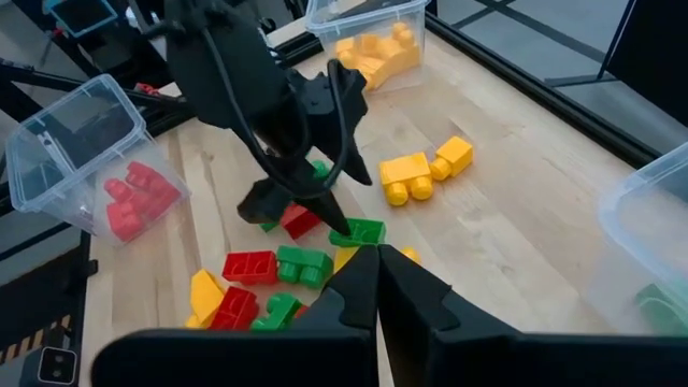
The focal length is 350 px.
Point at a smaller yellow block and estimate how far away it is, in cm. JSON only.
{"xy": [455, 152], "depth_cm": 44.9}
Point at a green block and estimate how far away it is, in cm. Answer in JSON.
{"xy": [369, 230], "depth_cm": 41.2}
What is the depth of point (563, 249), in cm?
37.3
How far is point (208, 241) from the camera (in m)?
0.513
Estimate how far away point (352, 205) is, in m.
0.482
